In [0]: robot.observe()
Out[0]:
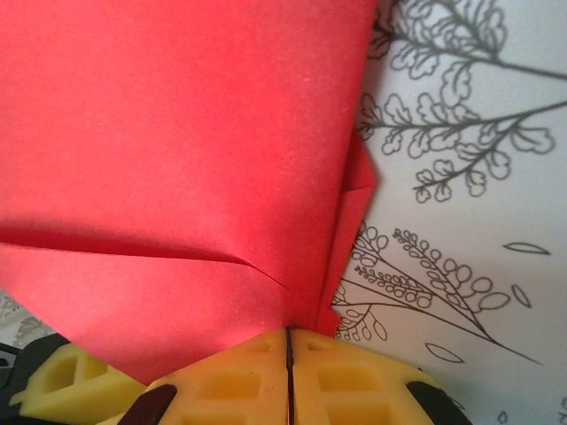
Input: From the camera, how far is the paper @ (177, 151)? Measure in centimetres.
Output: 7 cm
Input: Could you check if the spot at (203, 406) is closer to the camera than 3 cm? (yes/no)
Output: no
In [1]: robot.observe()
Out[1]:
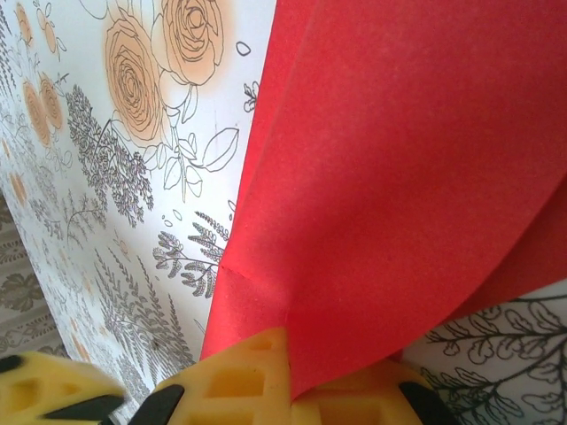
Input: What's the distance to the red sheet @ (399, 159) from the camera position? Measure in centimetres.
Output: 5 cm
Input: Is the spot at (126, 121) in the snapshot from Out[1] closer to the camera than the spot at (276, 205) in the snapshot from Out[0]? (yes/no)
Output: no
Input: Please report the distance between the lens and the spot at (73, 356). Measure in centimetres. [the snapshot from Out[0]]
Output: 11 cm
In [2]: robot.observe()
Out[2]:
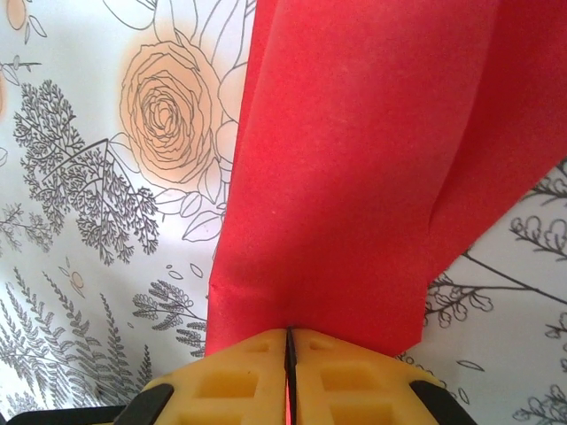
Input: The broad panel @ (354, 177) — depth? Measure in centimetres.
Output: 7 cm
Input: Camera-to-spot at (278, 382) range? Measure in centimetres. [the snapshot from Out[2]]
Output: 6 cm
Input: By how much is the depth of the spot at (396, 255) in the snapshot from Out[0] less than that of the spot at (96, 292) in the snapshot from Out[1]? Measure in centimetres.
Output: 20 cm
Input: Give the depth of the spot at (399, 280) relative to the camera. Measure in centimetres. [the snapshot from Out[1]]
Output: 6 cm
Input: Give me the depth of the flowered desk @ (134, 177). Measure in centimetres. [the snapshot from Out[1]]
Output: 14 cm
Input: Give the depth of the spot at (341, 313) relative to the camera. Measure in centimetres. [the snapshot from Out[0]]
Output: 8 cm
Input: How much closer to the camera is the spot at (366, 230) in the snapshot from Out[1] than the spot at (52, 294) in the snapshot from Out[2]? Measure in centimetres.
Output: 10 cm
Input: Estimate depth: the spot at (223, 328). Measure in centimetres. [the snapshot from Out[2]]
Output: 10 cm
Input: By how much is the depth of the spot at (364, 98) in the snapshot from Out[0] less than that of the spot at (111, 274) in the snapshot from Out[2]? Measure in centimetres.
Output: 8 cm
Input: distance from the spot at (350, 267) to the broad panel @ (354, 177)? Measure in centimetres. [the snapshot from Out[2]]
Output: 2 cm
